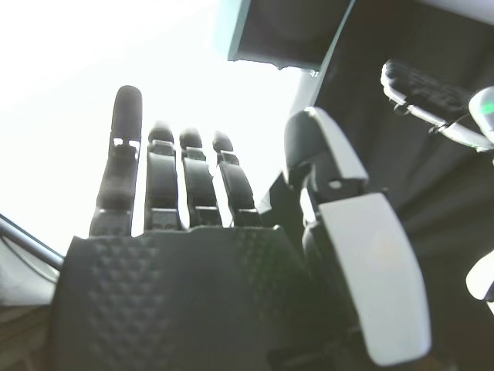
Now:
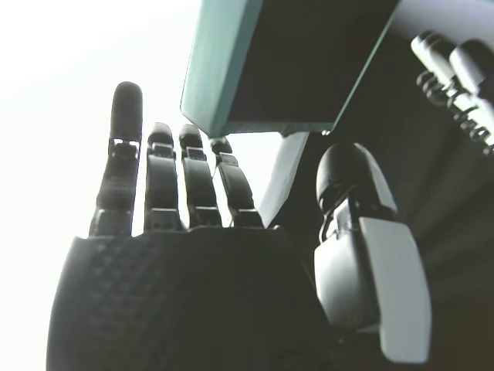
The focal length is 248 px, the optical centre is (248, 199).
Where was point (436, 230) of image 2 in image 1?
[435, 189]
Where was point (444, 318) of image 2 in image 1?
[437, 272]
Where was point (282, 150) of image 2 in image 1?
[294, 104]
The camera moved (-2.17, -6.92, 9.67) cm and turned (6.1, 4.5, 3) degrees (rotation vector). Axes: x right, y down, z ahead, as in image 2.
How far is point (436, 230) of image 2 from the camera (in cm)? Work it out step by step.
Match in image 1: (435, 189)
Lens distortion: too large to triangulate
Estimated depth ≈ 68.0 cm
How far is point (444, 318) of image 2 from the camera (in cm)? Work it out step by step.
Match in image 1: (437, 272)
Lens distortion: too large to triangulate
Estimated depth ≈ 74.4 cm
